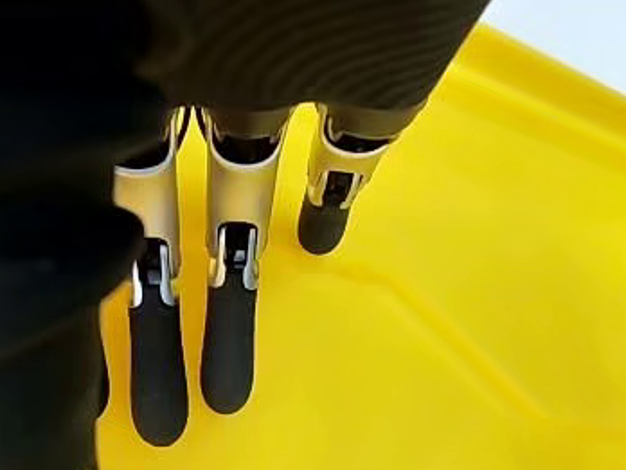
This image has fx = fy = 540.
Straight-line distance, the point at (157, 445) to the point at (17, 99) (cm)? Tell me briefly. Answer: Approximately 11.4 centimeters.
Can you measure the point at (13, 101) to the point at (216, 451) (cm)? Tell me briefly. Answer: Around 13.2 centimeters, point to point.
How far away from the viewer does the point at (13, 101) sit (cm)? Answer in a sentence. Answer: That's 4.2 centimeters.
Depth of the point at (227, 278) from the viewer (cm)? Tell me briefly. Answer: Roughly 13.6 centimeters.
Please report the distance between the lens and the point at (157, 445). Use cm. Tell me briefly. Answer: 13.3 centimeters from the camera.
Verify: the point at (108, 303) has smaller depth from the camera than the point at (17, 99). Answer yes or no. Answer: no
